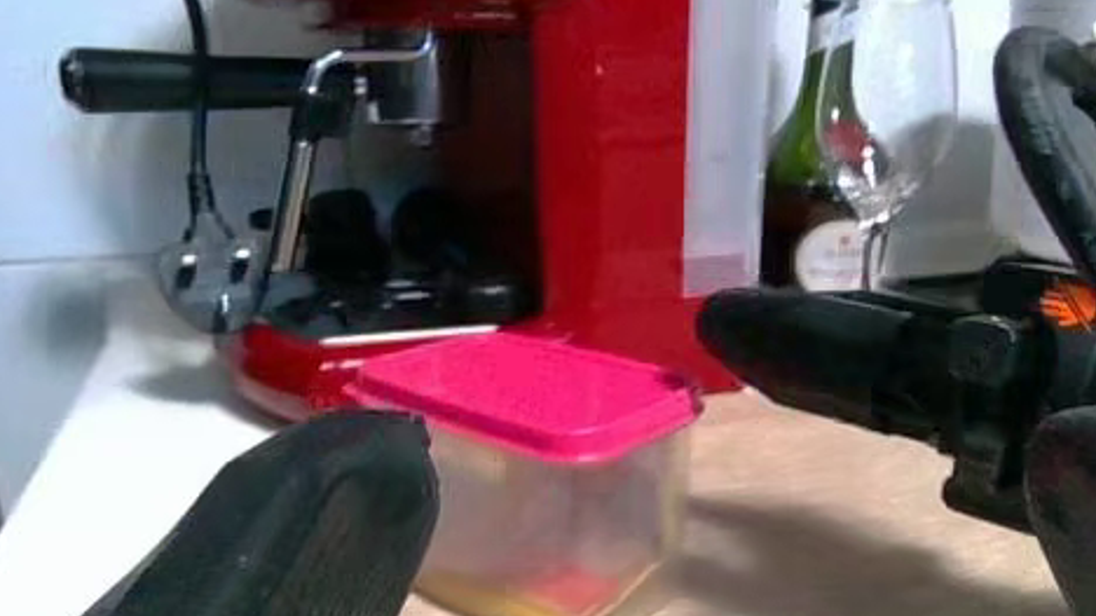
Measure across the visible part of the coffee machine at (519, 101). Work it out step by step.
Real span ≈ 30.9 cm
Endpoints: (76, 101), (764, 101)
Span in the image = 764 - 76 = 688 px
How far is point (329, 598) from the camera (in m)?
0.07
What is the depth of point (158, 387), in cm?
46.7
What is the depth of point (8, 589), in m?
0.29
